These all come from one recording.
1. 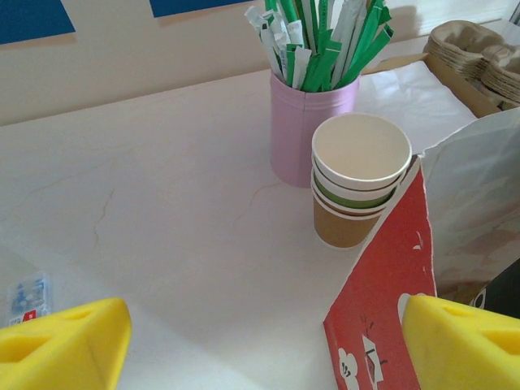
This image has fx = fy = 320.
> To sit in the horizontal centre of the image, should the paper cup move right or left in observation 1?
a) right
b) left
b)
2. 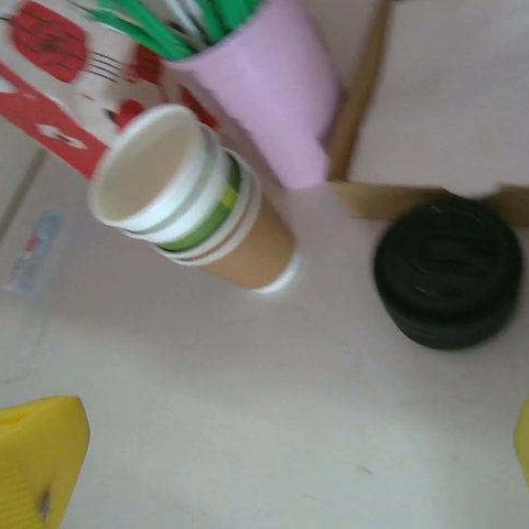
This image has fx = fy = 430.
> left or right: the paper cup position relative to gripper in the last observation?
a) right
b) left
b)
